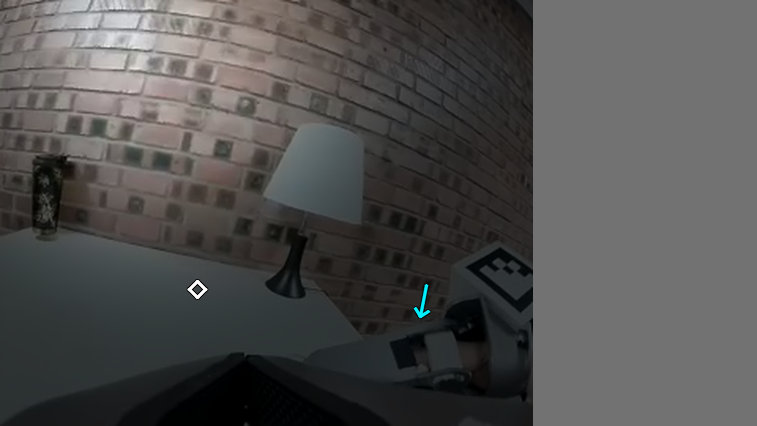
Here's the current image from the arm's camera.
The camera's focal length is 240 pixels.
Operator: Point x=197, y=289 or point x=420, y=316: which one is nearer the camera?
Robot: point x=197, y=289
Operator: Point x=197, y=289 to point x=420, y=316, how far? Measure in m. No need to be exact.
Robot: 0.84 m
